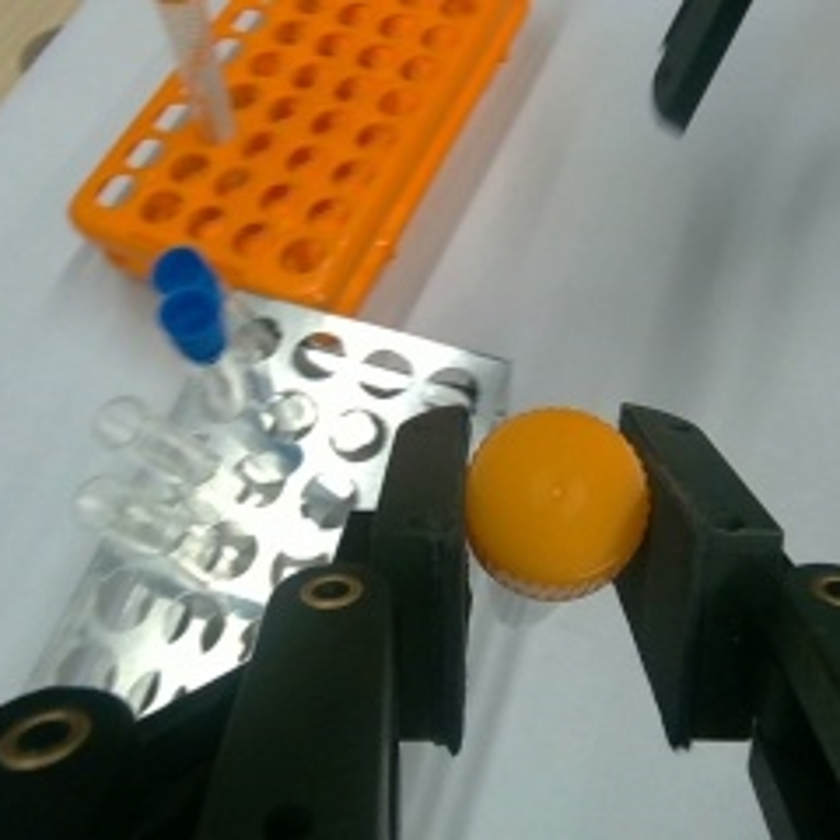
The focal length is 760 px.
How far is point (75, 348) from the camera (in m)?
0.344
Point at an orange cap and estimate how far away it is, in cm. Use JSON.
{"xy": [558, 481], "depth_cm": 8.4}
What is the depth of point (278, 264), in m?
0.301
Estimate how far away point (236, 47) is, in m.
0.359
